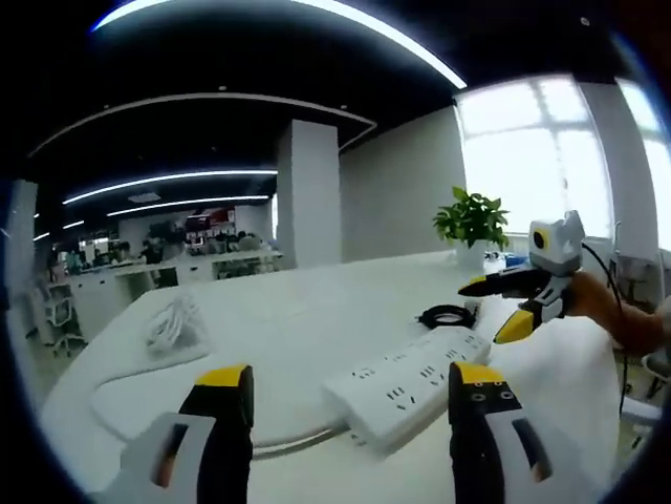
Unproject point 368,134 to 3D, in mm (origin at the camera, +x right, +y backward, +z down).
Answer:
(377, -2918, -1881)

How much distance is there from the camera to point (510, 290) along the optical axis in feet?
0.873

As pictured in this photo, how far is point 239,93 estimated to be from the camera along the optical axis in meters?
1.799

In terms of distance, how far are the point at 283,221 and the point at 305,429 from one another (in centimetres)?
304.7

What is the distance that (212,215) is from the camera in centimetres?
392.7

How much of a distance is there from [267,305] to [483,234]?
0.858m

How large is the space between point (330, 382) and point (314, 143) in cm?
308.7

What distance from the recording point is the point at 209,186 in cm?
394.8

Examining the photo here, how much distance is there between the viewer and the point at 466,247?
0.855 meters

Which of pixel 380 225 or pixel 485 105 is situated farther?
pixel 380 225

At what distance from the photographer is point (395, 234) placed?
109.00 inches

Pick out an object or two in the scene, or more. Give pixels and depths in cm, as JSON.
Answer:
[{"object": "desk", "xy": [304, 315], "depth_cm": 44.7}, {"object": "white power strip", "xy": [415, 379], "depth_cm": 17.8}]

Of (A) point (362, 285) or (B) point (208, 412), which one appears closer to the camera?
(B) point (208, 412)

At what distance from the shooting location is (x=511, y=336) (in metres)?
0.169

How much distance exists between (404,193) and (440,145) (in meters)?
0.767

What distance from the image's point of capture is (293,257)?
2860 mm

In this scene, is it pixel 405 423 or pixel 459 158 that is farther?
pixel 459 158

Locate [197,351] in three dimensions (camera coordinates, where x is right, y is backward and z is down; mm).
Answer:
(-226, -270, 139)
